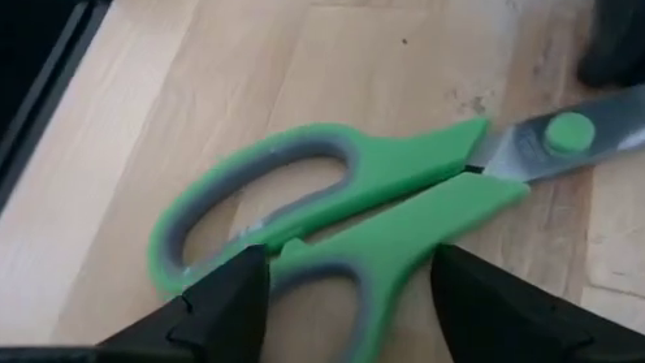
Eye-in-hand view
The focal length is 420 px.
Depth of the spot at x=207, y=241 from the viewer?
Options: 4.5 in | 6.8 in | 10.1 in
4.5 in
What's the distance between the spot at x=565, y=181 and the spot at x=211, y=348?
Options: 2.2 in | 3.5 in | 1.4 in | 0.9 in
3.5 in
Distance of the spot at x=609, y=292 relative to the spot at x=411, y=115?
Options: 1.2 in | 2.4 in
2.4 in
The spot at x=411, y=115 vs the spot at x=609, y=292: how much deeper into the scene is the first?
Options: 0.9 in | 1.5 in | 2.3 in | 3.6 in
0.9 in
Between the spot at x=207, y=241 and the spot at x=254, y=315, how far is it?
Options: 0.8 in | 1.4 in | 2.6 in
1.4 in
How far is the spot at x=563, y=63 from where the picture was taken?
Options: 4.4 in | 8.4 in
4.4 in
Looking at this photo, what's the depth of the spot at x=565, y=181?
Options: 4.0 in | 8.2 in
4.0 in
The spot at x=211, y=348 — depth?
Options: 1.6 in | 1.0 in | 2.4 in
2.4 in
